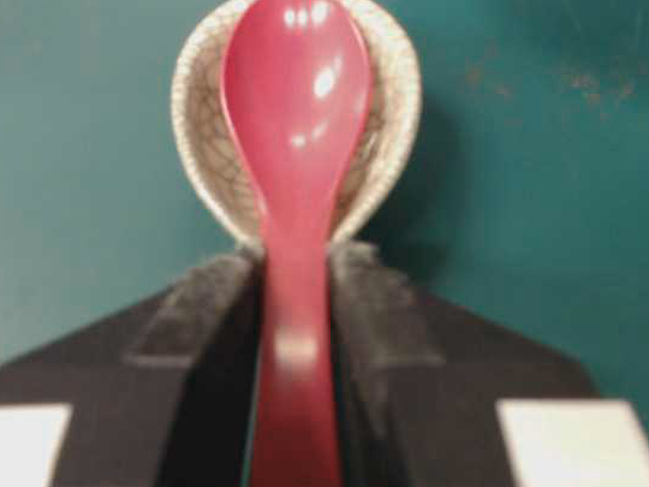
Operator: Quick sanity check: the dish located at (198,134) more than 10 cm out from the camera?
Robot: Yes
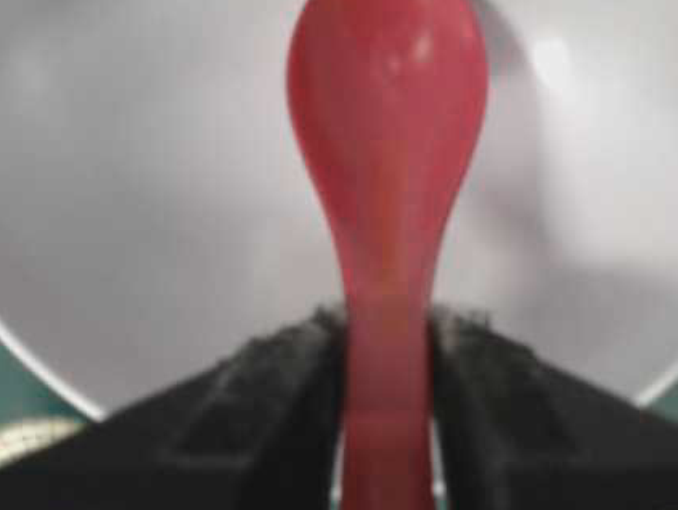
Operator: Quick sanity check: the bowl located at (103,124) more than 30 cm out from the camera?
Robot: No
